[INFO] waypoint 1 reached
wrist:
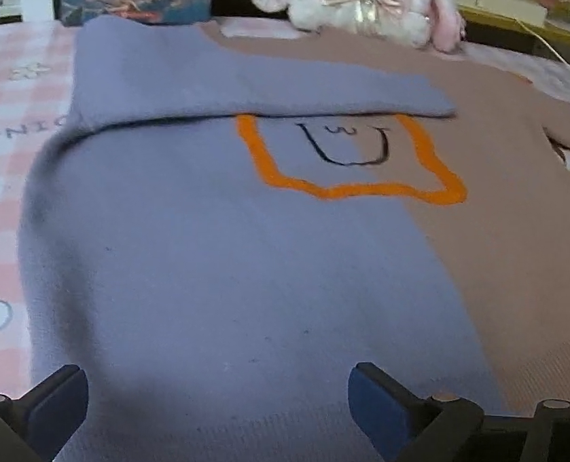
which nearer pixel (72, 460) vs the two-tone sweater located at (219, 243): pixel (72, 460)
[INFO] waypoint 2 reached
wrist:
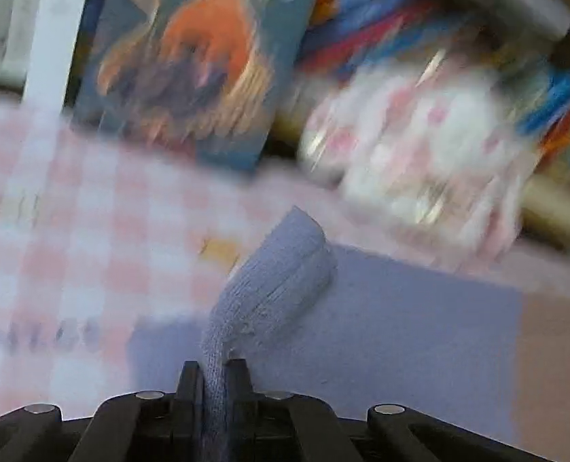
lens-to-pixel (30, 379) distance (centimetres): 20.8
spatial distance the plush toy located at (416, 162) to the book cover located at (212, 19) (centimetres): 21.9
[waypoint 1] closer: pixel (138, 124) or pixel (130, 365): pixel (130, 365)
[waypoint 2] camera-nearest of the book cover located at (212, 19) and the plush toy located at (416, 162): book cover
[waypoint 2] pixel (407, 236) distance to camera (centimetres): 48.2
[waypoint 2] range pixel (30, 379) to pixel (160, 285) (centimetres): 10.6
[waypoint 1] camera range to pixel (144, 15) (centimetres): 48.9
